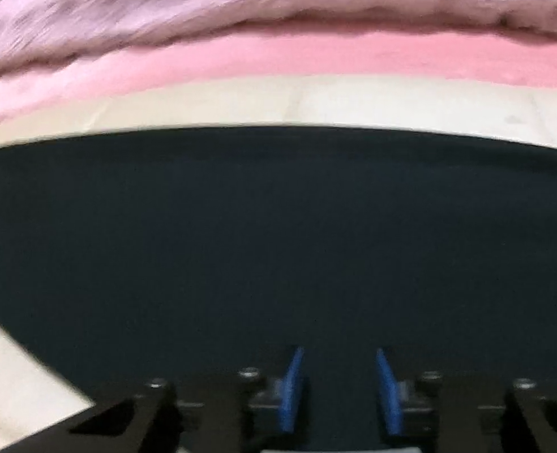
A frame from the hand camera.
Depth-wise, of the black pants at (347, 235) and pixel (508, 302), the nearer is pixel (508, 302).
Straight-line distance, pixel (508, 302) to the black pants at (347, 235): 0.08 meters.
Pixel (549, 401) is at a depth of 0.07 meters.
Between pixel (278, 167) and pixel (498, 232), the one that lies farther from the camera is pixel (278, 167).
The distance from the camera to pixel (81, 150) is 0.30 meters.
